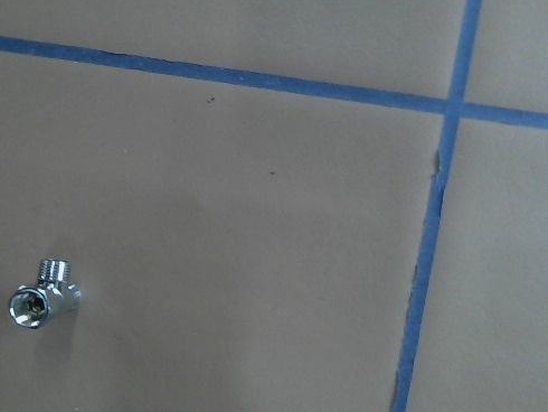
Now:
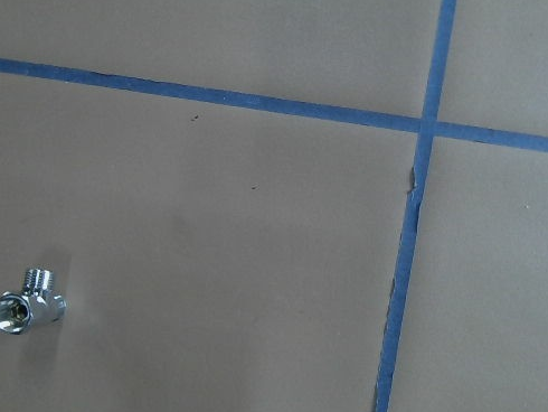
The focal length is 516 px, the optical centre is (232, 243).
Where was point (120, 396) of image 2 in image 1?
[139, 386]
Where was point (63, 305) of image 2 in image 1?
[78, 294]
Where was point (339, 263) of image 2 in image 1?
[361, 250]
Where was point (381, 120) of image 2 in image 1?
[406, 101]
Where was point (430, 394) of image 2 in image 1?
[451, 380]
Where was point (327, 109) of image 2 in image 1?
[349, 89]
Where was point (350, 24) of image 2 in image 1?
out of view
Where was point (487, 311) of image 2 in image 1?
[510, 297]
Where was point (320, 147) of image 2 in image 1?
[342, 129]
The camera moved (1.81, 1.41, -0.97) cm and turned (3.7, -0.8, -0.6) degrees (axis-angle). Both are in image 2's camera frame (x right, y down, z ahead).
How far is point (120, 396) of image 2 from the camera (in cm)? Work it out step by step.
Match in image 1: (139, 386)
Lens distortion: small
Without the rotation = (139, 386) rotated by (-3.7, 0.8, 0.6) degrees = (143, 421)
Disparity in y = 421 − 396 = 25 px
Pixels from centre = 421 − 243 = 178 px
Depth = (focal length × move down − pixels from centre × move ahead) ÷ disparity = (516 × 1.41 − 178 × (-0.97)) ÷ 25 = (727.56 − (-172.66)) ÷ 25 = 900.22 ÷ 25 = 36.0 cm
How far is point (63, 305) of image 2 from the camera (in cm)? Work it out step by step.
Match in image 1: (78, 294)
Lens distortion: small
Without the rotation = (78, 294) rotated by (-3.7, 0.8, 0.6) degrees = (84, 326)
Disparity in x = 84 − 63 = 21 px
Pixels from centre = 84 − 232 = -148 px
Depth = (focal length × move right − pixels from centre × move ahead) ÷ disparity = (516 × 1.81 − (-148) × (-0.97)) ÷ 21 = (933.96 − 143.56) ÷ 21 = 790.4 ÷ 21 = 37.6 cm
